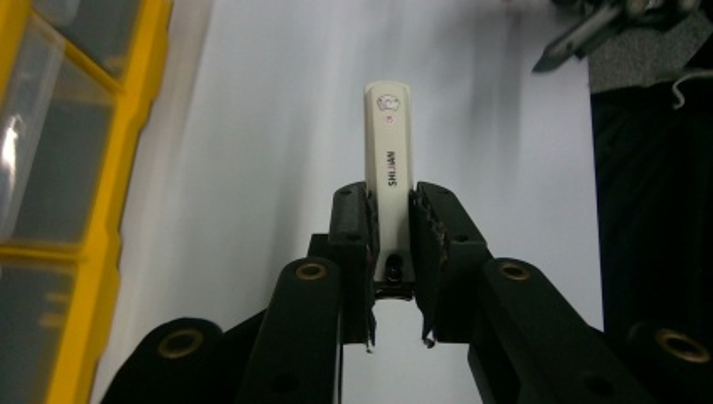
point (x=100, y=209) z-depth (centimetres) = 24.8
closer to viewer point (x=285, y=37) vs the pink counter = Not in frame.
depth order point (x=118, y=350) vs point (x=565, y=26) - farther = point (x=565, y=26)
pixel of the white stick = (x=387, y=152)
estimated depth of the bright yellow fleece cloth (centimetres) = Bright yellow fleece cloth not found.
